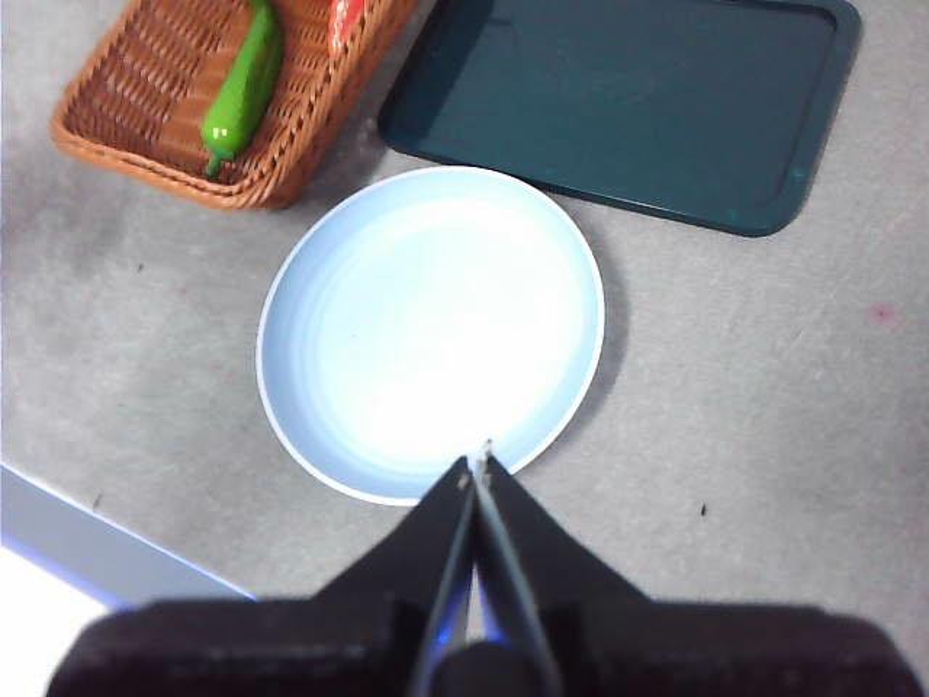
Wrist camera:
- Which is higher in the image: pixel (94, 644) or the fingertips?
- The fingertips are higher in the image.
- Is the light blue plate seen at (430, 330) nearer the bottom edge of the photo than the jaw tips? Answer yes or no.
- No.
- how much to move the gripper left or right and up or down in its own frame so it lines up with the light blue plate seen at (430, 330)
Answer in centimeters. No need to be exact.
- Shift 3 centimeters to the left and 6 centimeters down.
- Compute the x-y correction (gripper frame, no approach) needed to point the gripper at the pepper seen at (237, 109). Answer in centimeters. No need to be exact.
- The sideways and vertical offset from the gripper's axis to the pepper seen at (237, 109) is 16 centimeters to the left and 6 centimeters up.
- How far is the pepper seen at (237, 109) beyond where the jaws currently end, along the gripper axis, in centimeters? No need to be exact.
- Looks like 35 centimeters.
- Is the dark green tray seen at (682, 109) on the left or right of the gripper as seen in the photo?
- I'm going with right.
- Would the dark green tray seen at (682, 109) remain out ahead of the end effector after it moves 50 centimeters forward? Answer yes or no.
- no
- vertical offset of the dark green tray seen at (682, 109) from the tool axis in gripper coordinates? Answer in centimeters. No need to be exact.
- For the arm to point straight at the dark green tray seen at (682, 109), its up/down shift in gripper coordinates is 6 centimeters up.
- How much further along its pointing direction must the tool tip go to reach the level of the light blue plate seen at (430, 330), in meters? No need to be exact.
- The light blue plate seen at (430, 330): 0.25 meters.
